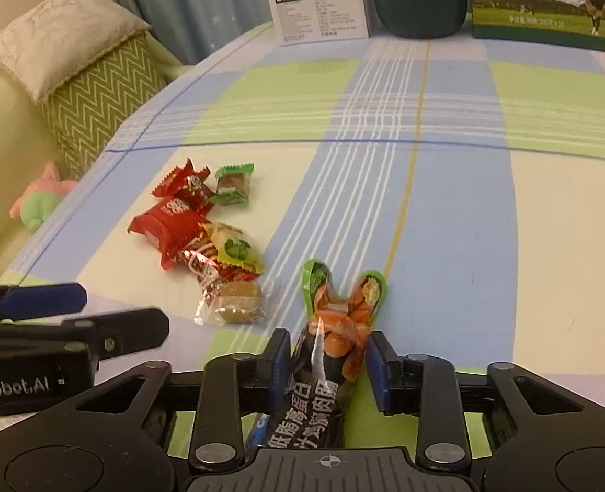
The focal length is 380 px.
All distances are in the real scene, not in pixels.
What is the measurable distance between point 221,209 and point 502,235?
191mm

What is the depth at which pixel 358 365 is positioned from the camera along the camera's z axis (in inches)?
5.43

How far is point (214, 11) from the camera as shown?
3.478 ft

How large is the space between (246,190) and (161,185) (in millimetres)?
82

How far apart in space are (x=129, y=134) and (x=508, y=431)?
0.47 m

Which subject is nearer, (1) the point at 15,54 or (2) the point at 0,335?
(2) the point at 0,335

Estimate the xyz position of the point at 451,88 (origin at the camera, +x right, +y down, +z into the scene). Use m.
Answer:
(0.140, -0.150, 0.335)

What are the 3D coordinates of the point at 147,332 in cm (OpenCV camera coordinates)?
(-7.0, 3.8, 16.4)

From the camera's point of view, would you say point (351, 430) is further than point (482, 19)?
No

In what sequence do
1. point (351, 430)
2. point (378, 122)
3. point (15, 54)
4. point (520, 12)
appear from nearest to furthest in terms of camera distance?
point (351, 430) → point (378, 122) → point (520, 12) → point (15, 54)

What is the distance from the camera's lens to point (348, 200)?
25.7 cm

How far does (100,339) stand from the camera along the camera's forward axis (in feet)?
0.45

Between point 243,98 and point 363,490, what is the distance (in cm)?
42.2

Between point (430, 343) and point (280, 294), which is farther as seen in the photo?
point (280, 294)

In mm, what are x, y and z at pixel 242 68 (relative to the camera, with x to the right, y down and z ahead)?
(-84, -239, 491)

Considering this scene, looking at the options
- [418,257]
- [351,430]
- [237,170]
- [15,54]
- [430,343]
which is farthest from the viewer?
[15,54]

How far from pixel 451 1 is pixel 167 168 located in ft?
1.29

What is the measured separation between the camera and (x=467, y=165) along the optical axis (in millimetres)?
255

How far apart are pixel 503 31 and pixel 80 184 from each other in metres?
0.54

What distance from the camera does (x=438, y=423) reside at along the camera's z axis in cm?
6.5

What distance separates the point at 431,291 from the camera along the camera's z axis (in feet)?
0.64

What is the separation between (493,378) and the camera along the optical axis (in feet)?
0.26

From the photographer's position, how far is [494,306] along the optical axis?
178 millimetres
